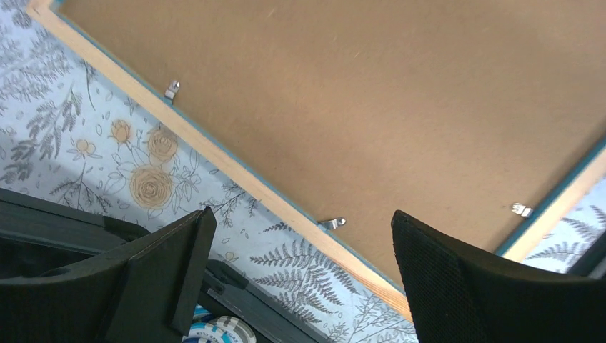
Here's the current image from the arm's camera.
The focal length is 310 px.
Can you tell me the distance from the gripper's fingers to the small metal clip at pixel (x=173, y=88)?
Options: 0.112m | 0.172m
0.172m

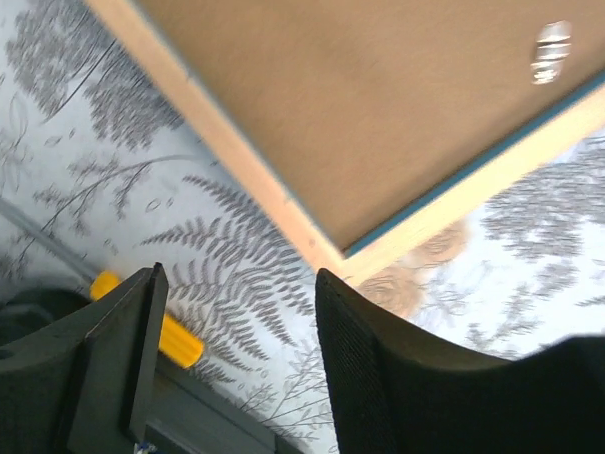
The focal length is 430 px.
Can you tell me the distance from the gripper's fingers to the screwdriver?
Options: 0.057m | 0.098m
0.098m

